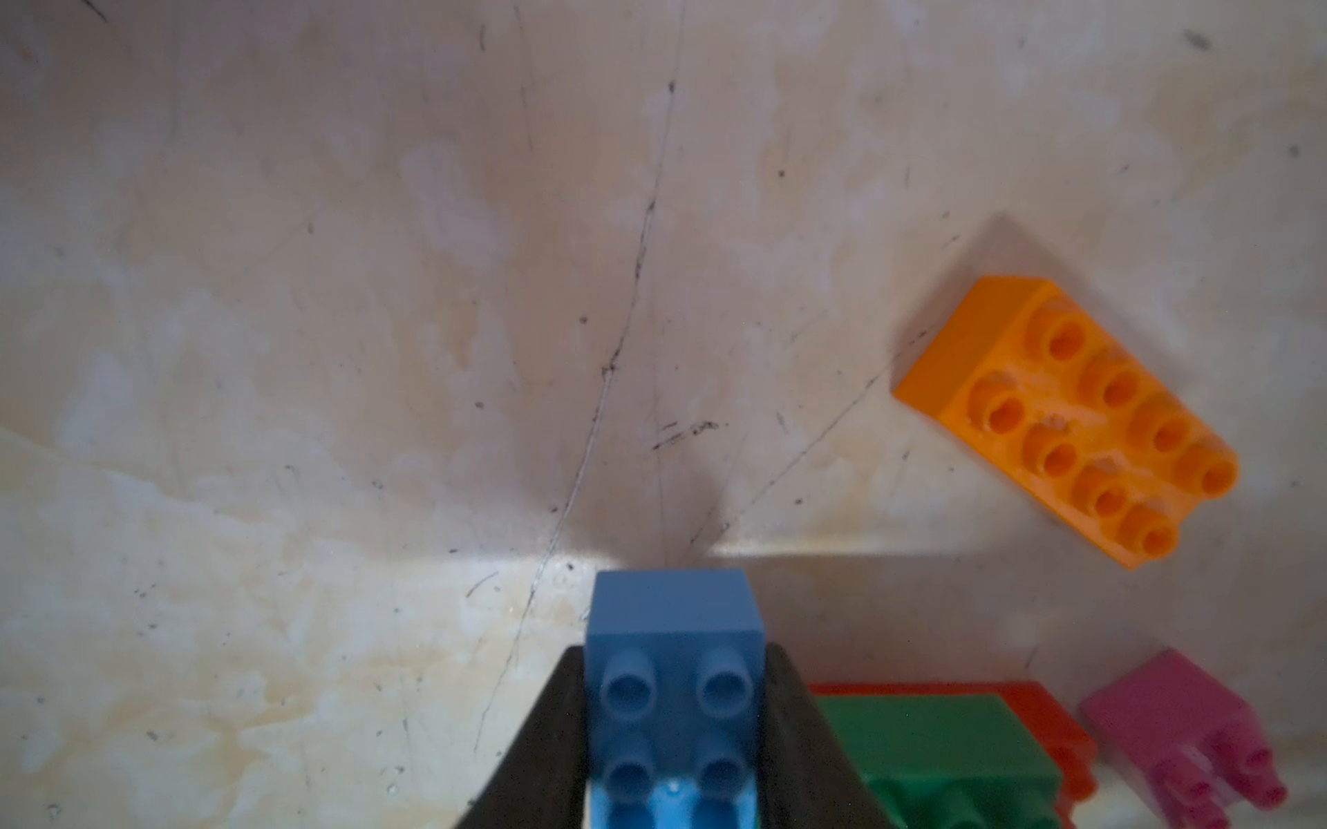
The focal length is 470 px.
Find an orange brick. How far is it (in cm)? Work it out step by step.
Location: (1025, 378)
Edges: (949, 320), (1194, 507)
Apparent size = sqrt((1194 - 949)^2 + (507 - 320)^2) = 308 px
Physical size ≈ 6.6 cm
Depth = focal length * physical size / apparent size = 470 * 6.6 / 308 = 10.1 cm
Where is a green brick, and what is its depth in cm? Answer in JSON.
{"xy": [951, 764], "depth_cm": 10.3}
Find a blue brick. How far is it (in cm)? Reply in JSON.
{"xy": [674, 631], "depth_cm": 8.4}
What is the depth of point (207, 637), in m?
0.116
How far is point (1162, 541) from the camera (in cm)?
10.1
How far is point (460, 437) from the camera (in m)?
0.107
